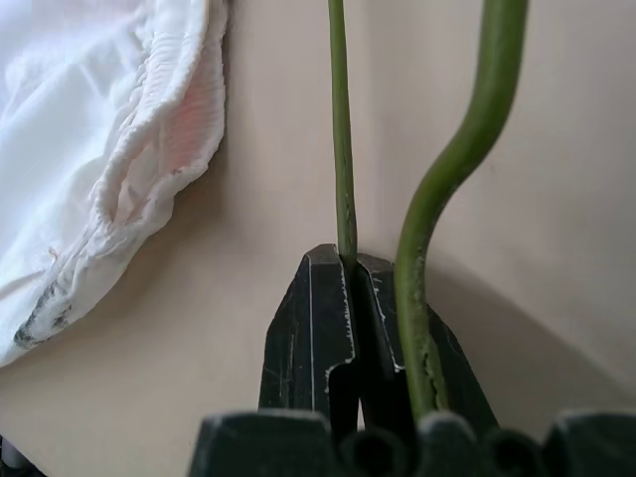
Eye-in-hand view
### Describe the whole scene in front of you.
My dark, scuffed gripper jaws point up from the bottom of the view, with a thin green strand at their tip and a thicker, curving green strand passing beside them on the right. To the left is a white piece of fabric with a gathered edge and a dark smudge near its lower end. Everything is set against a plain beige surface, with a shadow falling to the right of the jaws.

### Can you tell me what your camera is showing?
I see two green cable-like strands by the dark jaws of my gripper, with a white gathered cloth lying on a pale surface to the left.

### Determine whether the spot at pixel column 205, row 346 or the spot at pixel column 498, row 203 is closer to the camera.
spot at pixel column 498, row 203

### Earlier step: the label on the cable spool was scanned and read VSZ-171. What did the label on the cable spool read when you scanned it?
The spool label read VSZ-171.

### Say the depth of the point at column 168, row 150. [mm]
117

